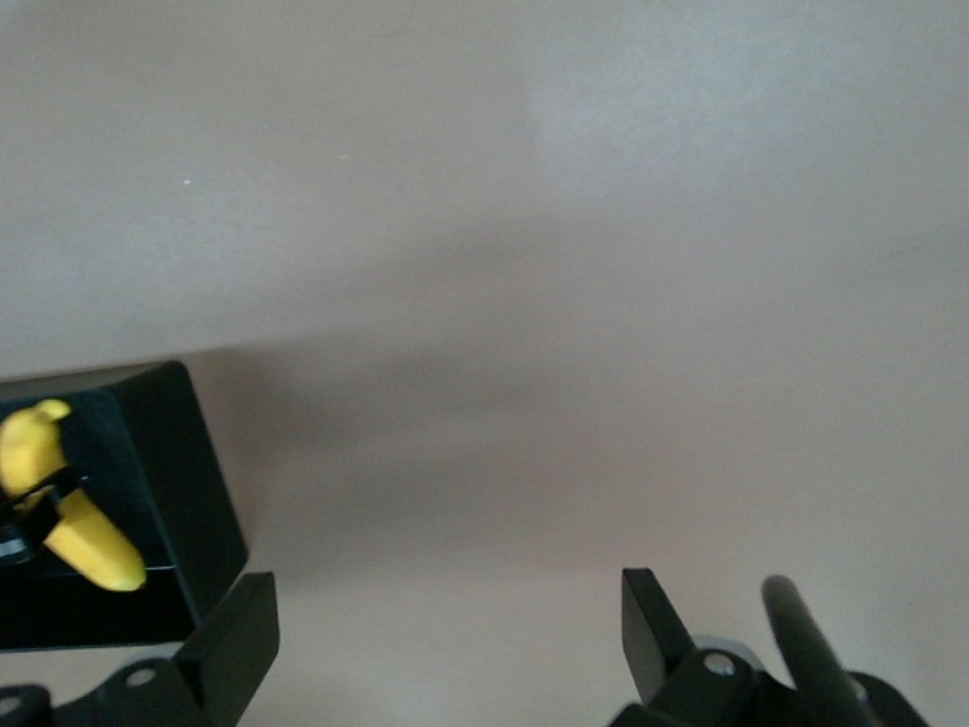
Figure out whether the box near (190, 485) lies left or right of the hand. Left
If the gripper moves 500 millimeters in the direction it points, is it still short of the box near (190, 485), or not? No
